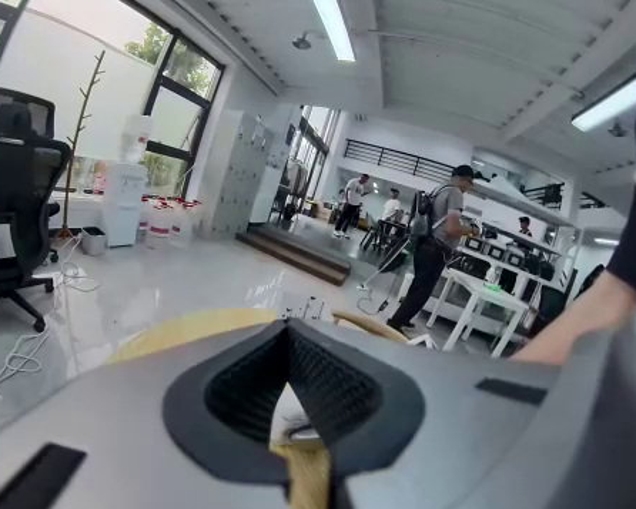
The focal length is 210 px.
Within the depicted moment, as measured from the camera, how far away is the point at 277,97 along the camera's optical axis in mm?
3299

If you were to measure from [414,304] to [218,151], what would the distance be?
300.0 centimetres

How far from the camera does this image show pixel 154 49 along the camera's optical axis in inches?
51.43

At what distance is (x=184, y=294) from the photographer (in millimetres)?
1562

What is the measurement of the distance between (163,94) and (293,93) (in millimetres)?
2340

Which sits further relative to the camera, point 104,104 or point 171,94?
point 171,94

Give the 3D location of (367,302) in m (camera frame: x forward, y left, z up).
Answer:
(2.751, -0.619, -0.613)

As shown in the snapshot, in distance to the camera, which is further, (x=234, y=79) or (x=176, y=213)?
(x=234, y=79)

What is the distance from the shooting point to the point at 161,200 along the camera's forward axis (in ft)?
6.658

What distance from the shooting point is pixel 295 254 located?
3.272 metres

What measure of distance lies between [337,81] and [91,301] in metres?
3.975

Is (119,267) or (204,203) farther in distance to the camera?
(204,203)

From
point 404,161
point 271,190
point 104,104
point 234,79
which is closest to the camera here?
point 104,104

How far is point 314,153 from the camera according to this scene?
483.2cm

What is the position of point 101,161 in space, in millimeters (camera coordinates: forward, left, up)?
(1488, 2344, 926)

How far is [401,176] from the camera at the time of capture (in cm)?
464.0

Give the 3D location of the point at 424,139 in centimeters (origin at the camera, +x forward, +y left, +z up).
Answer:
(431.5, -251.9, 251.5)

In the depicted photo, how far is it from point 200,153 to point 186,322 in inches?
119.13

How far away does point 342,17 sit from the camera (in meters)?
1.114

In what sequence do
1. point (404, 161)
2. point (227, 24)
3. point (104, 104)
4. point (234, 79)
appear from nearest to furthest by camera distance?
point (104, 104) → point (227, 24) → point (234, 79) → point (404, 161)

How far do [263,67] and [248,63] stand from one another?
352 mm

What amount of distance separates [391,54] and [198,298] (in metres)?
3.236

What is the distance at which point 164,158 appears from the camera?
2.276 meters
